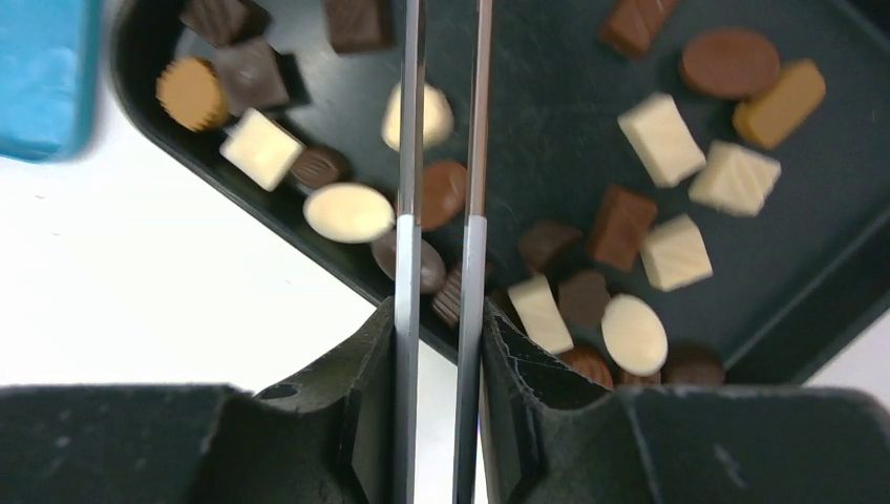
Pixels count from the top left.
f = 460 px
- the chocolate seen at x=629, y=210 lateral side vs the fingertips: right
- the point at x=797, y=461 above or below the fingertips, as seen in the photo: below
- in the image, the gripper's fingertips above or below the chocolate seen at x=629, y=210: below
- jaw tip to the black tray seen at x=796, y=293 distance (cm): 18.9
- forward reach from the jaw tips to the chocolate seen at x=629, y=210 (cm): 6.1
